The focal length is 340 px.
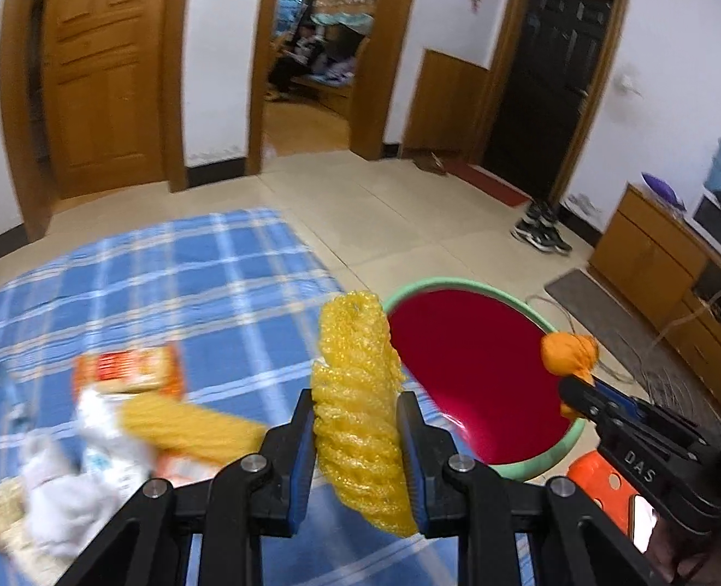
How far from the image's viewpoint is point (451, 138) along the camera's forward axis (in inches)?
98.15

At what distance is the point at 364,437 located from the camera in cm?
9.4

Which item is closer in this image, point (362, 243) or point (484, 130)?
point (362, 243)

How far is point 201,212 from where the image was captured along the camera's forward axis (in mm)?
1444

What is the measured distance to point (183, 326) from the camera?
0.862 ft

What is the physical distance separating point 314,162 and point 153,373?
82.24 inches

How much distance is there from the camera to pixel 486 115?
2398 millimetres

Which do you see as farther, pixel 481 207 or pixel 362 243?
pixel 481 207

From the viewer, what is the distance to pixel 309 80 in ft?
11.59

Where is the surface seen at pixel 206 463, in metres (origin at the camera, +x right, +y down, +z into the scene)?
(-0.077, 0.084, 0.139)

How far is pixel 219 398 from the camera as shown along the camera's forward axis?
221mm

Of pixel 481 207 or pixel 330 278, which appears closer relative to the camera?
pixel 330 278

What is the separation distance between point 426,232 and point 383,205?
308 millimetres

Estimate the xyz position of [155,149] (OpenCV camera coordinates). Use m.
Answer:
(-1.150, -0.831, 1.521)

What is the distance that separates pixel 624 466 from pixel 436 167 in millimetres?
2409

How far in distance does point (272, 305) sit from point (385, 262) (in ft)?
3.52

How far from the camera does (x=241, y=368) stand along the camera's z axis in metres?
0.24

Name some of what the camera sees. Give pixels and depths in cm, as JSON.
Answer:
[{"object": "orange carton", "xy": [130, 370], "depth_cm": 19.7}, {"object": "blue-checked bench", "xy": [203, 290], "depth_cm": 29.6}]
